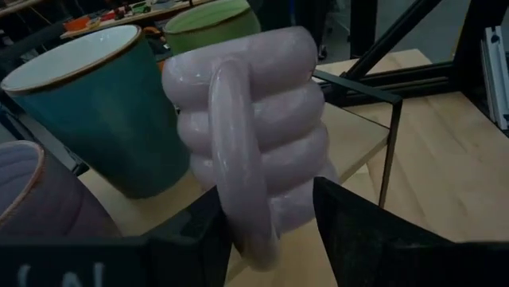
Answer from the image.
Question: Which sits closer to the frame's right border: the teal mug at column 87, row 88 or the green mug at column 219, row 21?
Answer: the green mug

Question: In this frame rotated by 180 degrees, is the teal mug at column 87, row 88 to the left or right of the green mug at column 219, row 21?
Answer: right

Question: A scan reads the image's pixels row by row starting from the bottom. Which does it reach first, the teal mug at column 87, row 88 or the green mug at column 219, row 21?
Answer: the teal mug

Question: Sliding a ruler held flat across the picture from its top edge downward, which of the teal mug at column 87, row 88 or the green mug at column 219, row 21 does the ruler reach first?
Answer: the green mug

